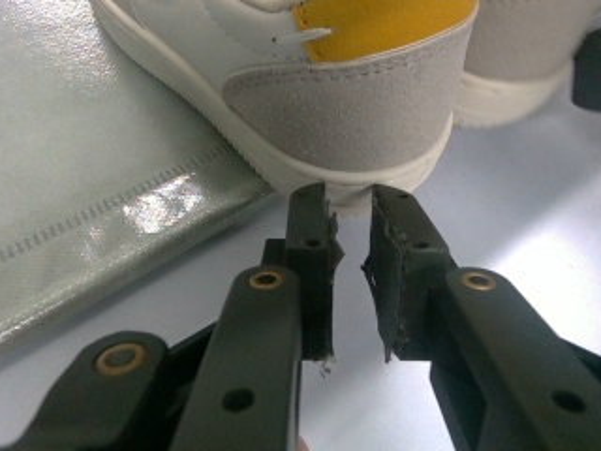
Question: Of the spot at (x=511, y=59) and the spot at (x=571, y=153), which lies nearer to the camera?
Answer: the spot at (x=511, y=59)

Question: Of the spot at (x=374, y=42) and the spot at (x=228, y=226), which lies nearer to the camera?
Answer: the spot at (x=374, y=42)

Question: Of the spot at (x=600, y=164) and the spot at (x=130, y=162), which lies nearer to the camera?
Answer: the spot at (x=130, y=162)

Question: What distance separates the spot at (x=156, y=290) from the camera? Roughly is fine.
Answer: 5 in

